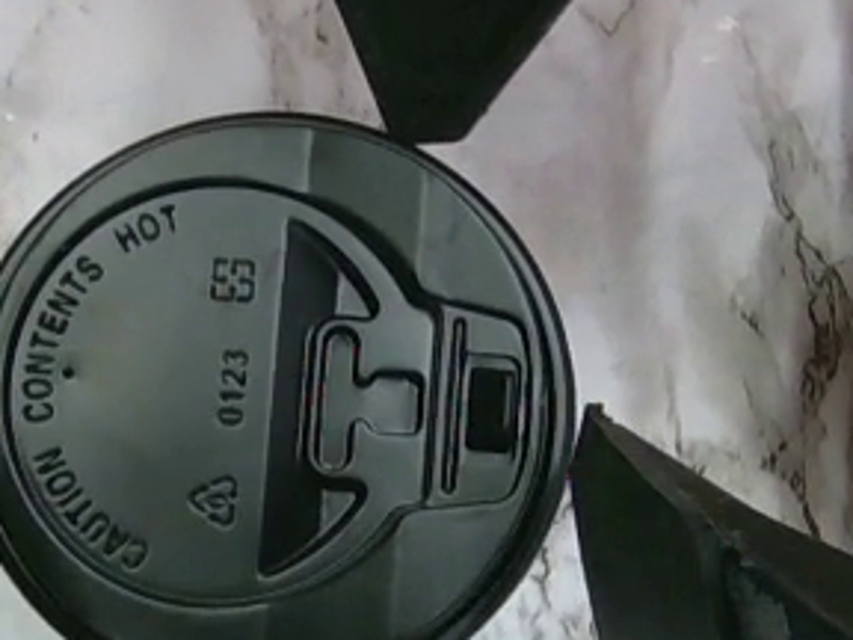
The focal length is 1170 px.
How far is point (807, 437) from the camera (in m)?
0.289
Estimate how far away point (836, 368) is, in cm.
29.3
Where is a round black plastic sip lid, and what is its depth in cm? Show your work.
Position in the image: (268, 404)
Opposite edges: (56, 625), (481, 199)
Size in pixels = √((481 - 56)² + (625 - 199)²) = 602 px
Real size ≈ 8.2 cm
Depth = focal length × real size / size in pixels = 1170 × 8.2 / 602 = 15.9 cm
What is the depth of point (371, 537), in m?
0.157
